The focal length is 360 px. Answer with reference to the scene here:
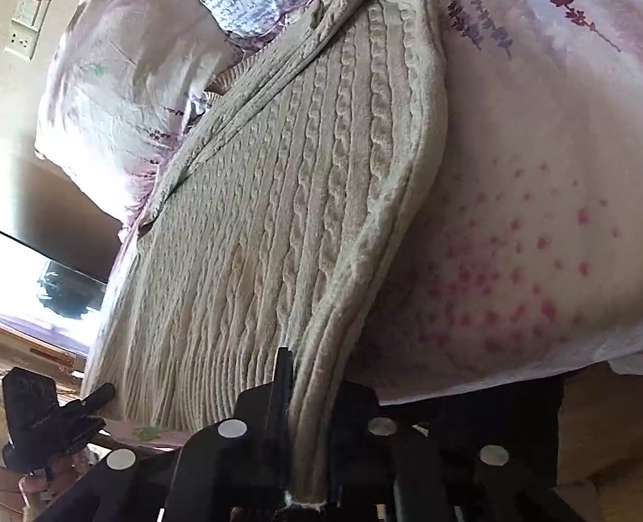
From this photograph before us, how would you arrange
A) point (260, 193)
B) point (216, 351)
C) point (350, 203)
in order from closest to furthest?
point (350, 203), point (216, 351), point (260, 193)

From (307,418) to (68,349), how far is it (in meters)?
3.03

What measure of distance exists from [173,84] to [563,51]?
520 millimetres

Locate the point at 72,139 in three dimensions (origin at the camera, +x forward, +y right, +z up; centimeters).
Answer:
(53.8, -46.8, 23.4)

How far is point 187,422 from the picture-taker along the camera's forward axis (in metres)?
0.18

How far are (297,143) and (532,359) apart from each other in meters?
0.17

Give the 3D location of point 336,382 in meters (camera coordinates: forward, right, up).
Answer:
(0.092, 0.004, -0.032)

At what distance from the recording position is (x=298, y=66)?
10.17 inches

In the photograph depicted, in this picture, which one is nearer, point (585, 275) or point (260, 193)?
point (585, 275)

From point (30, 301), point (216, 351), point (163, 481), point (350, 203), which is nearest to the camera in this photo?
point (163, 481)

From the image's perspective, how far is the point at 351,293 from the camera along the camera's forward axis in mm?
97

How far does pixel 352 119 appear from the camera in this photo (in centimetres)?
17.2

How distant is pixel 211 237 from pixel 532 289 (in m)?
0.22

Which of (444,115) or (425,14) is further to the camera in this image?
(425,14)

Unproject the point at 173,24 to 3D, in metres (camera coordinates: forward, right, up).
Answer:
(0.411, -0.209, 0.346)

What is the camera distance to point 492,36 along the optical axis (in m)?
0.13

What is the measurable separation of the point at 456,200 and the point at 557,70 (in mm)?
65

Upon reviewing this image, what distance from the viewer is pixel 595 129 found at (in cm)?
8.1

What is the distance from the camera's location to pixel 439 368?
102 mm

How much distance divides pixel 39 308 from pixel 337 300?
2962 mm

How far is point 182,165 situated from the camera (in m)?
0.42

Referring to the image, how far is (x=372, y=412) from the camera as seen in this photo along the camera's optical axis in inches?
3.36

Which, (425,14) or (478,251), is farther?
(425,14)
